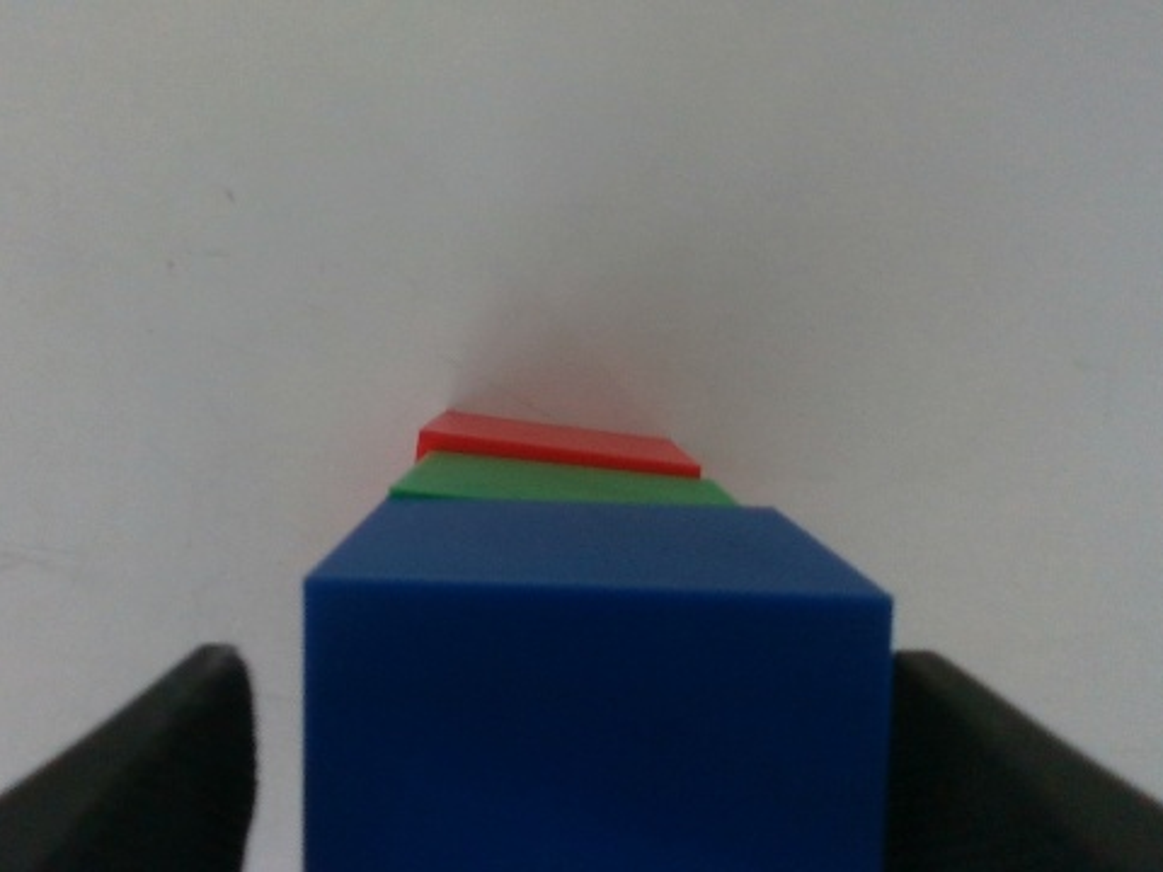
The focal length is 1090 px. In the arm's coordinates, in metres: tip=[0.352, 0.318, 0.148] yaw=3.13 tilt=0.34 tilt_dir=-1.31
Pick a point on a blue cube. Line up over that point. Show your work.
Blue cube: pixel (592, 703)
Spot straight below the gripper: (563, 725)
Gap right in the image: about 0.004 m
Gap up in the image: about 0.008 m
Image right, in the arm's axes = (cos(yaw), sin(yaw)) = (cos(3.13), sin(3.13)) = (-1.000, 0.012)
Image up, in the arm's axes = (-sin(yaw), cos(yaw)) = (-0.012, -1.000)
Move = gap right * image right + gap up * image up = 0.004 * (-1.000, 0.012) + 0.008 * (-0.012, -1.000) = (-0.004, -0.008) m
New position = tip + move = (0.352, 0.318) + (-0.004, -0.008) = (0.348, 0.310) m
Length of the move = sqrt((-0.004)^2 + (-0.008)^2) = 0.009 m
Already lined up (within 0.02 m)? 0.009 < 0.02, so yes
